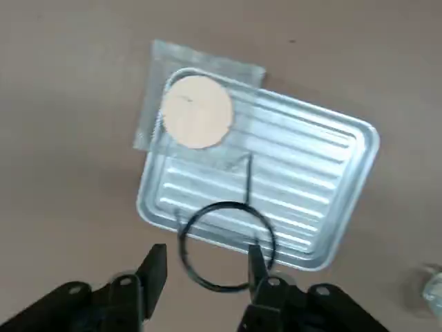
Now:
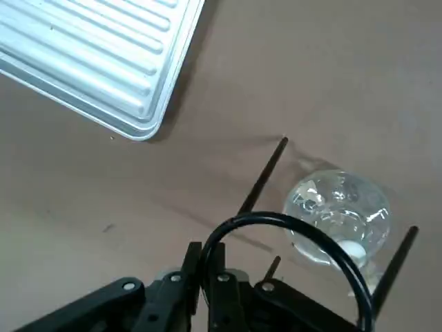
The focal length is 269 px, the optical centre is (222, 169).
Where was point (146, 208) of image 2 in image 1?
hidden
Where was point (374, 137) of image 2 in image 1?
out of view
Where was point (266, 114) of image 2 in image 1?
[401, 241]
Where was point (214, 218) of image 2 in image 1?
hidden
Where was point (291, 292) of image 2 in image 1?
on the gripper
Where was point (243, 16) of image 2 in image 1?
[384, 183]
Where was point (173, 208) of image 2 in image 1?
hidden
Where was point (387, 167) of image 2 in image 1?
out of view
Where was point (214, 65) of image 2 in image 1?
[364, 214]
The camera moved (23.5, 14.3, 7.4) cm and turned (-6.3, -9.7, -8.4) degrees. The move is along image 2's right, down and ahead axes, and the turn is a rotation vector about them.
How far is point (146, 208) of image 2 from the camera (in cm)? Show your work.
In image 1: hidden, so can't triangulate
Estimated depth ≈ 29.6 cm
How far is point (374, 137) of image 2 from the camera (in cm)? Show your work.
In image 1: out of view, so can't triangulate
Estimated depth ≈ 22.1 cm
